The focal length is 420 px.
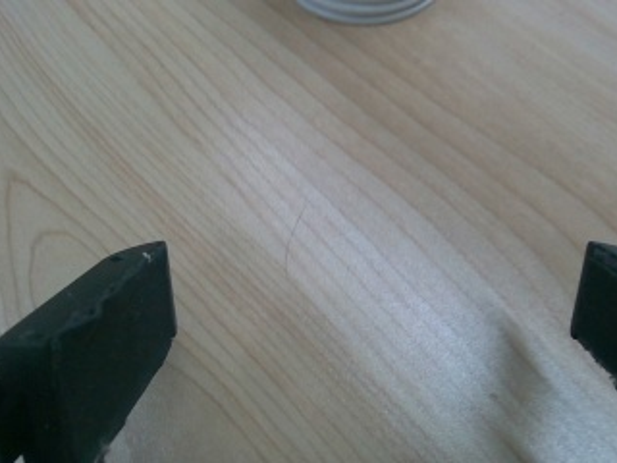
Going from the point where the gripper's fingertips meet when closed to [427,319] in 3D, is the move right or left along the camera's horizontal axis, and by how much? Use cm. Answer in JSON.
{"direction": "right", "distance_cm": 1.7}

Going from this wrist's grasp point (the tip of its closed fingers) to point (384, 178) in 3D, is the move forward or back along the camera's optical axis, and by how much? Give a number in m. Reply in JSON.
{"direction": "forward", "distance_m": 0.026}

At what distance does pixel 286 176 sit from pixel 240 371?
63 millimetres

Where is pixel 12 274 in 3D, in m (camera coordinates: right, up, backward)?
(-0.091, -0.013, -0.134)

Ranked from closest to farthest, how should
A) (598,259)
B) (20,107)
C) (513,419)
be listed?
(598,259) < (513,419) < (20,107)

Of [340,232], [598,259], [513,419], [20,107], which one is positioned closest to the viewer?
[598,259]

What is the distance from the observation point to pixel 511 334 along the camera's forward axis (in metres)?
0.111

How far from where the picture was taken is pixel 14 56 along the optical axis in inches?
7.13

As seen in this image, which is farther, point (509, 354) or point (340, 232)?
point (340, 232)

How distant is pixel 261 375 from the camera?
0.113m

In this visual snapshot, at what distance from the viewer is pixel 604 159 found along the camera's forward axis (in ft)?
0.440

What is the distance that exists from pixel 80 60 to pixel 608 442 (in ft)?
0.726

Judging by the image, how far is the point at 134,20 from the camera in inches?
7.34

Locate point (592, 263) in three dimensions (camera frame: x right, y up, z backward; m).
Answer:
(0.056, -0.006, -0.078)

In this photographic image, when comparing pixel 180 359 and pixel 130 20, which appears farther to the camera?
pixel 130 20

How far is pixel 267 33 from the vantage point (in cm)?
17.5

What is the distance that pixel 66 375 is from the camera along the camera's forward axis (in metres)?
0.060

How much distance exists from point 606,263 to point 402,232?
60mm

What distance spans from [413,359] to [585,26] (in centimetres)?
15.5

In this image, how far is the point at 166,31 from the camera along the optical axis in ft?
0.594

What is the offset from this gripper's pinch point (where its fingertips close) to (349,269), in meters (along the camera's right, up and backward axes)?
(-0.003, -0.005, -0.013)

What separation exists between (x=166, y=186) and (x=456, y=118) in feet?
0.340

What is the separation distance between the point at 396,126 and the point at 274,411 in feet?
0.331

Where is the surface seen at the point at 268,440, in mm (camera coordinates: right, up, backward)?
(-10, -53, -106)

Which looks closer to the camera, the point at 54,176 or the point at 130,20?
the point at 54,176

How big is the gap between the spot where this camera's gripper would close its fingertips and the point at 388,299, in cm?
1.7

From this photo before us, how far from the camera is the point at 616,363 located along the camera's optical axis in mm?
74
